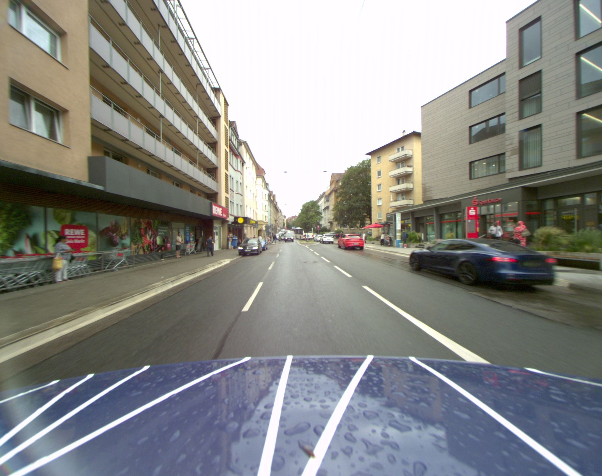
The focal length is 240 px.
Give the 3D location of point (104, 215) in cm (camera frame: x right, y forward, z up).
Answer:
(-910, 1054, 101)

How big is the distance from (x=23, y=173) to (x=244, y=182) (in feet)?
107

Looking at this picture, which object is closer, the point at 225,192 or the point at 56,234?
the point at 56,234

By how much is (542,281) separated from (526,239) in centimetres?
1048

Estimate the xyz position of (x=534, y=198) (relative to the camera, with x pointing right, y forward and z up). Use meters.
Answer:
(14.66, 15.78, 2.47)

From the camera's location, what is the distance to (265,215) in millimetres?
67869

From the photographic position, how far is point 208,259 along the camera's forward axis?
16958 mm

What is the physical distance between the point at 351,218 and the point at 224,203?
3404 cm

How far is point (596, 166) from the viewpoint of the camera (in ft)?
41.9

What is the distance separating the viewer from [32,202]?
295 inches

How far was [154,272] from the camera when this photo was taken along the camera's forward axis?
33.7ft

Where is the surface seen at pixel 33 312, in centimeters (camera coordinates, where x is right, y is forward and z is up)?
(-596, 502, -164)

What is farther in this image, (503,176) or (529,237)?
(503,176)

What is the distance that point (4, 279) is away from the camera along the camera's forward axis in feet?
20.0

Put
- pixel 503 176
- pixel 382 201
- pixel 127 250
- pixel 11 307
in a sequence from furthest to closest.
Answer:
1. pixel 382 201
2. pixel 503 176
3. pixel 127 250
4. pixel 11 307

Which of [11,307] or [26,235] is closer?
[11,307]

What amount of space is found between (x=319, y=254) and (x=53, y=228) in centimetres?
1468

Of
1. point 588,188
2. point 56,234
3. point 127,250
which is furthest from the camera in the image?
point 588,188

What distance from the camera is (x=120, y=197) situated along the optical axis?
29.7ft

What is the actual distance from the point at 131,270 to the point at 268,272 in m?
6.69

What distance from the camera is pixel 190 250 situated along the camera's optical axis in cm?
1954

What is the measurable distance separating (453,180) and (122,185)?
94.3ft

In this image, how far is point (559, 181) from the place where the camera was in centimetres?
1391
